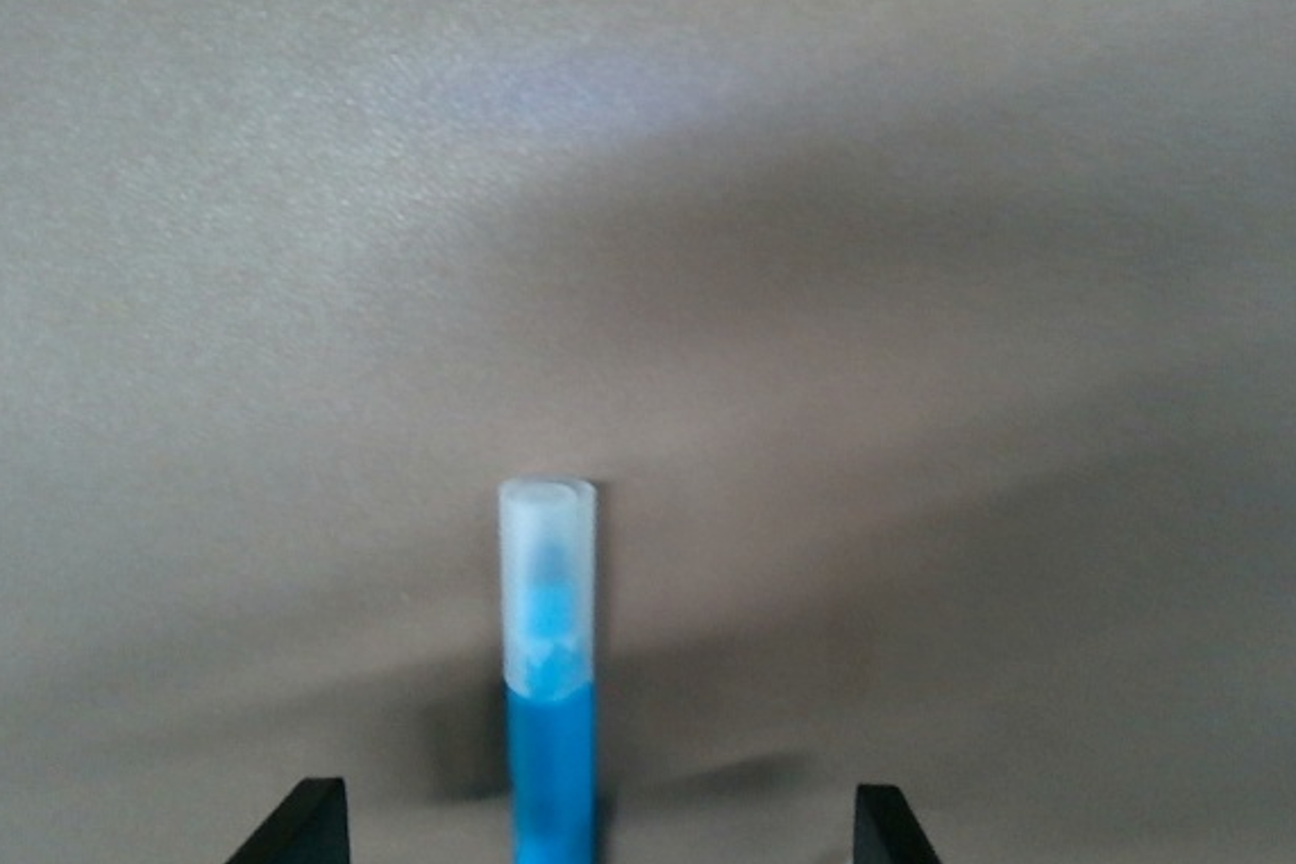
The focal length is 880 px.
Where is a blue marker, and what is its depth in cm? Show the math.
Position in the image: (550, 515)
Edge pixels: (509, 752), (593, 752)
Size in pixels = 593 - 509 = 84 px
Physical size ≈ 1.5 cm
Distance from the camera = focal length × physical size / size in pixels = 880 × 1.5 / 84 = 15.7 cm
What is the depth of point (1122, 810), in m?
0.16
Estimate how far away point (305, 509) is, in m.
0.15
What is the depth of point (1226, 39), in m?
0.12
